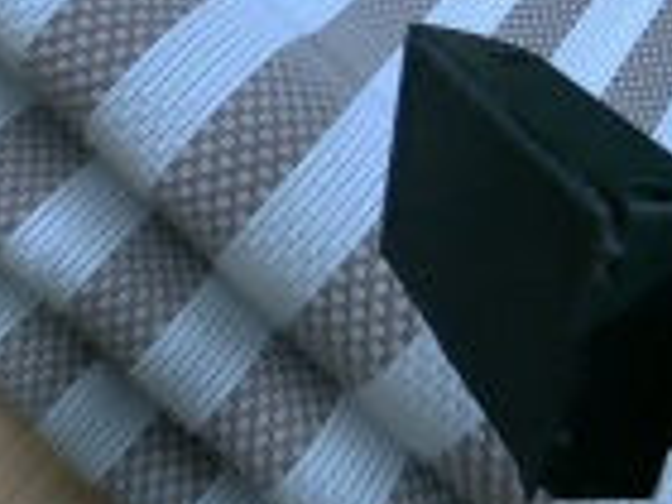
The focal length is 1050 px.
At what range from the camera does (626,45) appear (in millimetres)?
226

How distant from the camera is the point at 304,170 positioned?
0.451ft

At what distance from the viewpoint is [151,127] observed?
136mm

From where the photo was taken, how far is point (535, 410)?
0.091 meters

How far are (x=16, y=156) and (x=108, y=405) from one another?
3.8 centimetres

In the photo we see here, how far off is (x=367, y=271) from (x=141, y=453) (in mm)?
41

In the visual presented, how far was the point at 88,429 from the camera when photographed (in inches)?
5.73

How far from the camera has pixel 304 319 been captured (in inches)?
5.43

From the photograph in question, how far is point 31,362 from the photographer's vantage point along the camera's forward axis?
0.146 meters

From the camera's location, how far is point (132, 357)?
0.462 feet

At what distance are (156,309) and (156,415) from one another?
16 mm

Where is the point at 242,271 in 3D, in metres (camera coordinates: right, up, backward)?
(-0.013, -0.003, -0.138)

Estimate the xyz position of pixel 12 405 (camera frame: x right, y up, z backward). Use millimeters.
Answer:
(-49, -24, -154)

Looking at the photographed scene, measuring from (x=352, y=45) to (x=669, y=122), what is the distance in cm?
6.2

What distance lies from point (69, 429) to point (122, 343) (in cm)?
1.6

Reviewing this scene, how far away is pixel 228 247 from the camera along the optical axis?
138mm

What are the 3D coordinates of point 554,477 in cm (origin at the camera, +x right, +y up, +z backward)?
(1.6, -1.7, -9.1)
